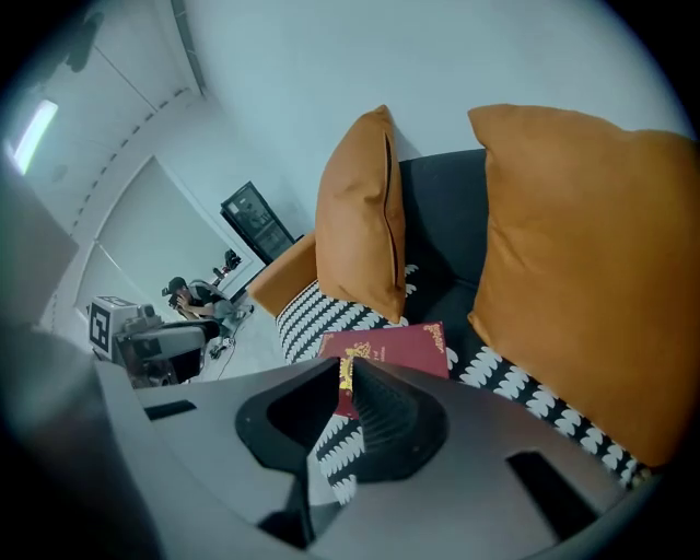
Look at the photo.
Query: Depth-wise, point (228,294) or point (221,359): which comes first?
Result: Point (221,359)
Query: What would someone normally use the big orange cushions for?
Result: Leaning on or resting comfortably
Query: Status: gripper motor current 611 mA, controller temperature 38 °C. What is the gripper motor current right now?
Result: 611 mA
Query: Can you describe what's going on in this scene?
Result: A gripper is reaching toward a dark red item with gold decoration on a dark sofa that has large orange cushions and a black-and-white patterned cloth. In the background, a person in a dark cap is near some equipment in a pale-walled room, and another device with a black-and-white square marker is at the left.
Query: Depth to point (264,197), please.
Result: Approx. 186.9 cm
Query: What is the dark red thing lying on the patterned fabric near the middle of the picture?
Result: It is a dark red book with gold decoration on its cover.
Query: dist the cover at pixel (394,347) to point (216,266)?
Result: Approx. 275.9 cm
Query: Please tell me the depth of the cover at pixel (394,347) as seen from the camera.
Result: Approx. 29.3 cm
